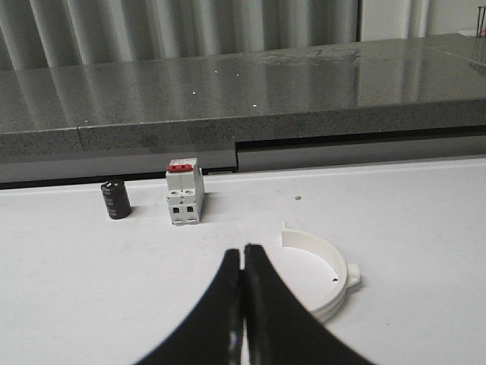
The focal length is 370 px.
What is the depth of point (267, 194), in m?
0.529
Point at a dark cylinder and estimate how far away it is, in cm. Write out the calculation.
Position in the image: (114, 190)
Edge pixels: (111, 180), (121, 217)
Apparent size = sqrt((121 - 111)^2 + (217 - 180)^2) = 38 px
Real size: about 5.2 cm
Depth = focal length * real size / apparent size = 370 * 5.2 / 38 = 50.6 cm
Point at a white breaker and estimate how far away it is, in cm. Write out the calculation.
Position in the image: (184, 174)
Edge pixels: (183, 159), (187, 223)
Apparent size = sqrt((187 - 183)^2 + (223 - 159)^2) = 64 px
Real size: about 8.2 cm
Depth = focal length * real size / apparent size = 370 * 8.2 / 64 = 47.4 cm
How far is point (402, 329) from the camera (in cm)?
31.0
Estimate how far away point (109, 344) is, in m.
0.323
